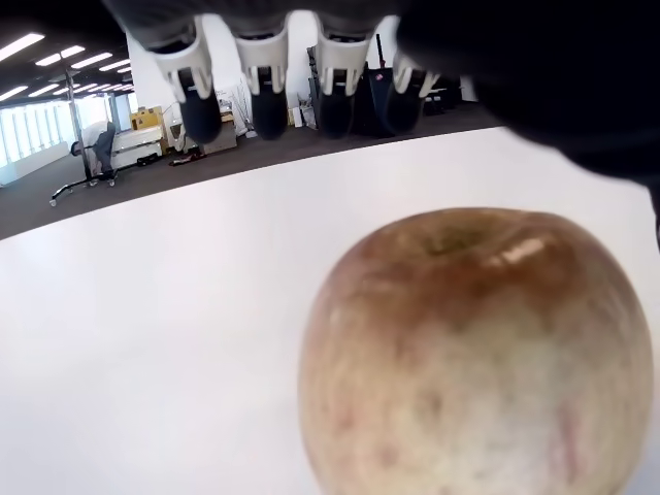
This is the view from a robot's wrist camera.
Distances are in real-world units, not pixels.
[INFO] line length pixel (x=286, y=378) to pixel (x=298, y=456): 1.5 inches
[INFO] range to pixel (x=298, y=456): 4.6 inches
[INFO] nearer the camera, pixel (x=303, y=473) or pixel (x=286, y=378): Pixel (x=303, y=473)
